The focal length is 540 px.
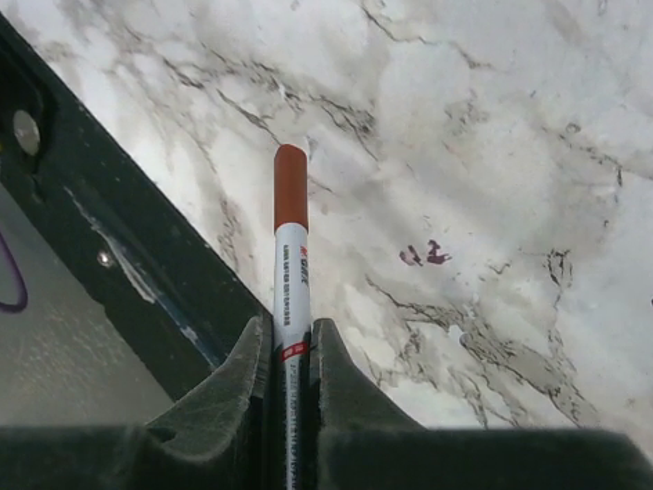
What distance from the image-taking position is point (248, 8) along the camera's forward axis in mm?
233

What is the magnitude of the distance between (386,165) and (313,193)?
4.0 centimetres

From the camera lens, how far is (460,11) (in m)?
0.18

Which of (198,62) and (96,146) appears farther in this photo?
(96,146)

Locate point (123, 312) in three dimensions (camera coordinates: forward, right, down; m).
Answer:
(0.363, -0.137, 0.045)

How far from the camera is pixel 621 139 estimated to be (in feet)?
0.54

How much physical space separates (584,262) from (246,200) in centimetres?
15.4

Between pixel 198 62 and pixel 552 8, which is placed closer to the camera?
pixel 552 8

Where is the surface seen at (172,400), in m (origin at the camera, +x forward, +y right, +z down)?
(0.359, -0.103, 0.104)

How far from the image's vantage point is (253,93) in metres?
0.24

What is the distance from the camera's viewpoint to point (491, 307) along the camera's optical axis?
205 mm

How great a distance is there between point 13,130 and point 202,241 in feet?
0.61

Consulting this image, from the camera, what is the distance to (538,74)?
6.78 inches

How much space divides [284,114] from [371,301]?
0.09 m

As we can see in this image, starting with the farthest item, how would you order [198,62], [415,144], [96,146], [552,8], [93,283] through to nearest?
[93,283], [96,146], [198,62], [415,144], [552,8]

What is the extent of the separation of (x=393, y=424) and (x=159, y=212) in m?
0.26

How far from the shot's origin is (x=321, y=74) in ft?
0.72

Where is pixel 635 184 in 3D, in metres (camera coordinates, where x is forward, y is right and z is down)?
(0.164, 0.094, -0.018)

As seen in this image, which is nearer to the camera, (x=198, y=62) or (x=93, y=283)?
(x=198, y=62)

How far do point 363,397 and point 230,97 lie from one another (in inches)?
7.75

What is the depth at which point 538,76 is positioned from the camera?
17.2cm

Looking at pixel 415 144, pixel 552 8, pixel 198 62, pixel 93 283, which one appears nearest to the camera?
pixel 552 8

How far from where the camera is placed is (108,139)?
1.055 ft
